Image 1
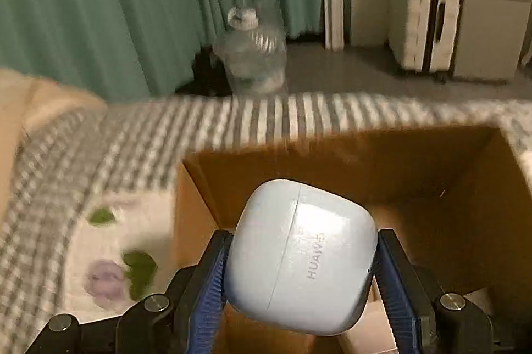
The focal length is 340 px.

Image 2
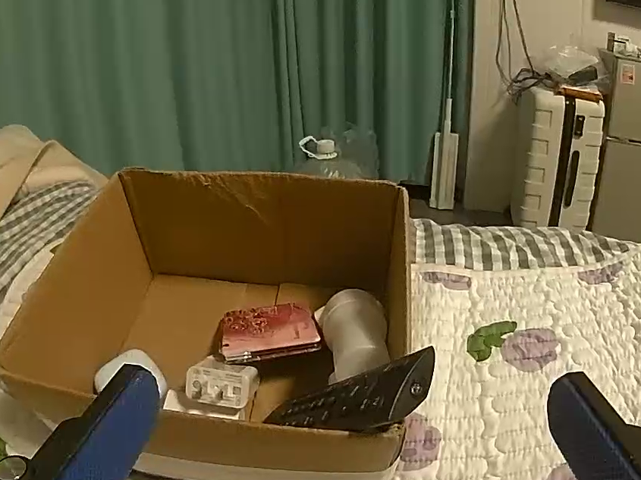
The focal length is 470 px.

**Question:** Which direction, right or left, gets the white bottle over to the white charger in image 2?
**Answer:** left

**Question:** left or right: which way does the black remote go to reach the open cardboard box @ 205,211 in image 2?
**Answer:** left

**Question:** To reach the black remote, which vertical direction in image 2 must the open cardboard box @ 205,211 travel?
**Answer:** down

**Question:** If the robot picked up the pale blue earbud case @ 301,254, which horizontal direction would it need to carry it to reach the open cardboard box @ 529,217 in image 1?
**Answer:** right

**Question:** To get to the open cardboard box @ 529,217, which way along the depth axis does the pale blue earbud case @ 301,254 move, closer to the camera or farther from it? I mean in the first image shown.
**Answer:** farther

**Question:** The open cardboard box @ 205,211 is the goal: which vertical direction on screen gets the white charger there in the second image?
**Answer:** up

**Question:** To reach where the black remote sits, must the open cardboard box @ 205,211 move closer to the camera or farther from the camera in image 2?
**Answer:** closer

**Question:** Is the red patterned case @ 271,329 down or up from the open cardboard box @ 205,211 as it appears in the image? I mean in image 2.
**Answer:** down

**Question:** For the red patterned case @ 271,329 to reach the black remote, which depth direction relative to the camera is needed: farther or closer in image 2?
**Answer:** closer

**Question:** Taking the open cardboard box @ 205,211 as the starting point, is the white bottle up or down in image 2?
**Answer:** down

